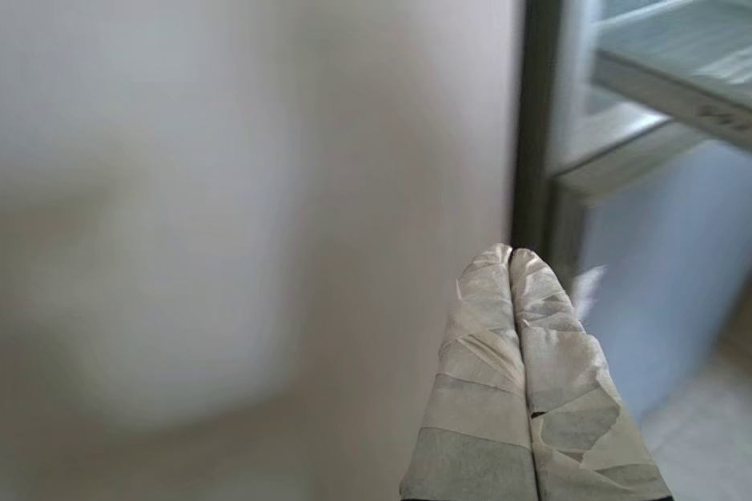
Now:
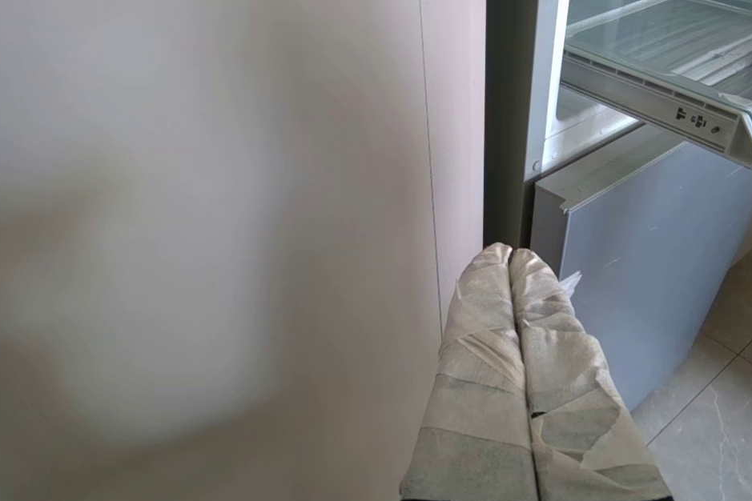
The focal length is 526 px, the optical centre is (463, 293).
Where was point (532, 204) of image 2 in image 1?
[556, 199]
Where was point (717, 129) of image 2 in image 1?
[742, 127]
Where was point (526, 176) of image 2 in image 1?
[549, 171]
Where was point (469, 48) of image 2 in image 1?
[500, 43]
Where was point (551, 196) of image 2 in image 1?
[573, 191]
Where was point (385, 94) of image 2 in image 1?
[418, 85]
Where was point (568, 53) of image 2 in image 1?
[596, 50]
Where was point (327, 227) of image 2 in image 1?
[357, 214]
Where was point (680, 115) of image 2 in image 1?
[705, 113]
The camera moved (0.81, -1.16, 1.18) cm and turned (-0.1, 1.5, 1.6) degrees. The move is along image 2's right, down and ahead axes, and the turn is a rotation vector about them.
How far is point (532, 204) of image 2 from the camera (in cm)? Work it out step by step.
Match in image 1: (556, 199)
Lens distortion: small
Without the rotation = (556, 199) rotated by (0.1, -1.5, -1.6) degrees = (539, 196)
Shift in y = 196 - 204 = -8 px, too small to triangulate
Estimated depth ≈ 58.6 cm
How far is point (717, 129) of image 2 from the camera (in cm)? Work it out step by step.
Match in image 1: (742, 127)
Lens distortion: small
Without the rotation = (742, 127) rotated by (0.1, -1.5, -1.6) degrees = (720, 121)
Shift in y = 121 - 129 = -8 px, too small to triangulate
Estimated depth ≈ 44.8 cm
